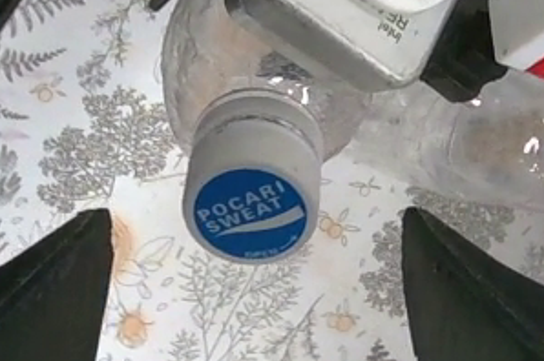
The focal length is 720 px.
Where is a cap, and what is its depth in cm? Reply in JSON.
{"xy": [254, 163], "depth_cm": 14.9}
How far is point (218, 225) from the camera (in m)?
0.16
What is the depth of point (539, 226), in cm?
49.4
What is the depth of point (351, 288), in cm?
45.9
